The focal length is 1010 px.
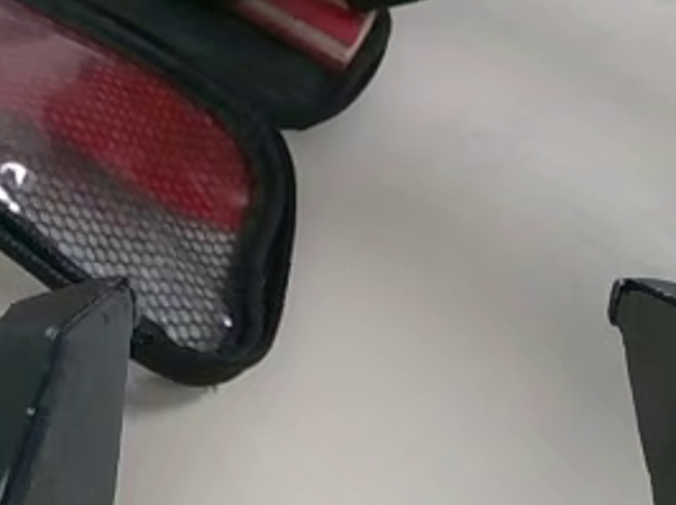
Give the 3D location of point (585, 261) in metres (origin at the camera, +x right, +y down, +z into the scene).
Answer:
(0.079, 0.003, 0.325)

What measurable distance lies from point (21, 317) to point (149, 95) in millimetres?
204

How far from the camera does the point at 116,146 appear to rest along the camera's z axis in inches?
10.27

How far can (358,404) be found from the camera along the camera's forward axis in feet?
0.826

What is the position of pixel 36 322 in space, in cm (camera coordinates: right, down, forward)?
(-2.4, 0.6, 7.9)

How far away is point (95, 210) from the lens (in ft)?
0.793

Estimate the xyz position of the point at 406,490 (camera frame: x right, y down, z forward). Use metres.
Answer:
(0.016, 0.056, 0.240)

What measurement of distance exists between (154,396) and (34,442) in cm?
16.8

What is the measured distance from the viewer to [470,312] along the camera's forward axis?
28.9 centimetres

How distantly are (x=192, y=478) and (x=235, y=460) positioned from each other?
1.2 centimetres

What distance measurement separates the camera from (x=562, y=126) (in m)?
0.377

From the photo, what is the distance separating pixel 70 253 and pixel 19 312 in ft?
0.484

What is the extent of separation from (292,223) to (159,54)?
0.213ft

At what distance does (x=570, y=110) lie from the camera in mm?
386

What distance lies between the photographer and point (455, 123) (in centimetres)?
35.2

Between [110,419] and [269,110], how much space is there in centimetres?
22.4

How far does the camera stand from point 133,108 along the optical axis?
0.272 m

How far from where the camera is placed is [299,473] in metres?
0.232
